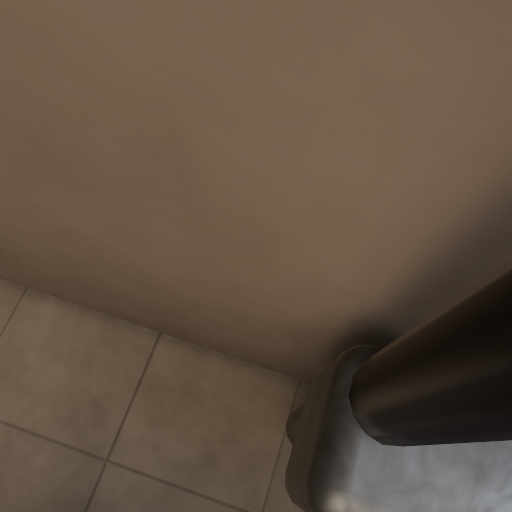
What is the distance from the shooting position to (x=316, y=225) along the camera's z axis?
535 millimetres

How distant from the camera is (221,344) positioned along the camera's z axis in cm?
129.8

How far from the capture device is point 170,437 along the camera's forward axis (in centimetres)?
131.4

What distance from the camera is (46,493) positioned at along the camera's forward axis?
1.245 metres

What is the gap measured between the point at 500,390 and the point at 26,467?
134.7 centimetres

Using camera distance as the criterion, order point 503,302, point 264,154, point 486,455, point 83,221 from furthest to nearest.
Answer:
point 83,221 > point 486,455 > point 264,154 > point 503,302

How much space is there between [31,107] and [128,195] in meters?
0.162

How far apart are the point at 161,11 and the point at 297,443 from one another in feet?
2.279

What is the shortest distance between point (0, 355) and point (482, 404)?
4.661 ft

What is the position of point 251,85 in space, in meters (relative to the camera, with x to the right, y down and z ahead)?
(-0.004, -0.136, 0.370)

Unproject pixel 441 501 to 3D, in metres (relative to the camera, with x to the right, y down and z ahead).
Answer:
(0.223, 0.296, 0.560)

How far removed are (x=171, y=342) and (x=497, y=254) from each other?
110.7 centimetres

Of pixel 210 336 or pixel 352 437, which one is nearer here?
pixel 352 437

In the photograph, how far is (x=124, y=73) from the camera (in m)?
0.406

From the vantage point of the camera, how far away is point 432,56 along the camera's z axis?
296 mm

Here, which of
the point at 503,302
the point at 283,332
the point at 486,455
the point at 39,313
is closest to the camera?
the point at 503,302

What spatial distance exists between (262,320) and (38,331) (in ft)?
2.700

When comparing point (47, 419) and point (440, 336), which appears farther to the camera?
point (47, 419)

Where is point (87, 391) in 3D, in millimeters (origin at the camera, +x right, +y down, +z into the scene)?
(-490, 394, 1352)

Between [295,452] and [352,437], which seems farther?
[295,452]

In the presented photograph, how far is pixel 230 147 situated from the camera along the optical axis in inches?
17.85

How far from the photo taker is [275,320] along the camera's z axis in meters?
0.925

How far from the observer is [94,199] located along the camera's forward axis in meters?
0.674
